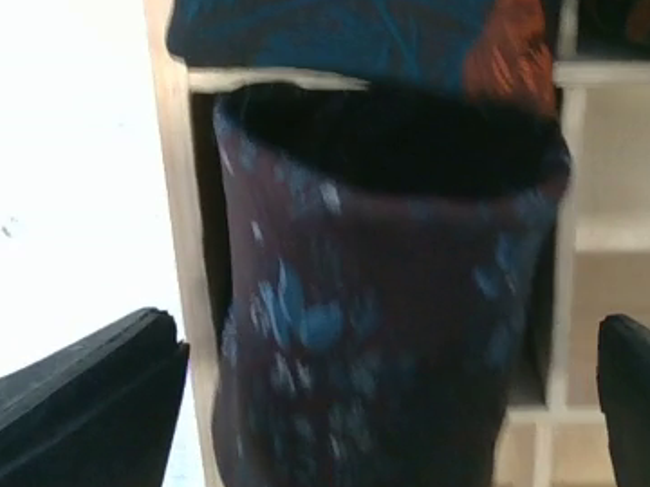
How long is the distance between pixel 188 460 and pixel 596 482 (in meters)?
0.13

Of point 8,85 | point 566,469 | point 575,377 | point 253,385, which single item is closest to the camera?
point 253,385

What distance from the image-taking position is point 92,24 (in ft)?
0.67

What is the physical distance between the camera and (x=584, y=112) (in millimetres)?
195

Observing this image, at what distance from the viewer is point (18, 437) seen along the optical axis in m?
0.09

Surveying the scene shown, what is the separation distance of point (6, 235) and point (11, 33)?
0.06m

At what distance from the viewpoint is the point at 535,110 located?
0.11 m

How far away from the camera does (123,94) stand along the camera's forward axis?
20.9 centimetres

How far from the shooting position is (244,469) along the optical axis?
0.428 feet

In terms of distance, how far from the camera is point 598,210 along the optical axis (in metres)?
0.20

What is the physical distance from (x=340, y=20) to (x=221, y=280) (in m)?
0.07

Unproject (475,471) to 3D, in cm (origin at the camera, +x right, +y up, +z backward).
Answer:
(2.5, -3.8, -12.7)

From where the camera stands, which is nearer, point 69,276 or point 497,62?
point 497,62

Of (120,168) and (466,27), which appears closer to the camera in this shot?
(466,27)

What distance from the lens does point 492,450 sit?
130 millimetres

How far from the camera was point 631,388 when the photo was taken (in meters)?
0.12

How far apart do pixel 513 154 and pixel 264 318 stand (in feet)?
0.14

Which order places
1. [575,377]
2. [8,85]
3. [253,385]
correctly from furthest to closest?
[8,85], [575,377], [253,385]

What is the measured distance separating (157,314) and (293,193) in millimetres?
49

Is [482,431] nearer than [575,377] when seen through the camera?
Yes

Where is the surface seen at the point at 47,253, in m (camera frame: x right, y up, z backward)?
(-0.077, -0.003, -0.228)

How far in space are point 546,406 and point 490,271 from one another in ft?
0.24

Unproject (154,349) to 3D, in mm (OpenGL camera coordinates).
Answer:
(-28, -18, -137)
